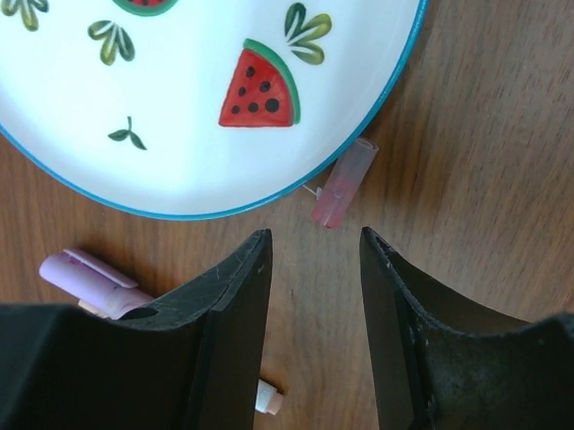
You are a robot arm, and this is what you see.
To bring the lilac pen at <87, 278> to the middle of the view, should the image content be dragged right or left?
[A] left
[B] right
Answer: B
Which thirds line would the watermelon plate at <76, 105> have to cross the centre of the frame to reach: left or right?
[A] left
[B] right
Answer: B
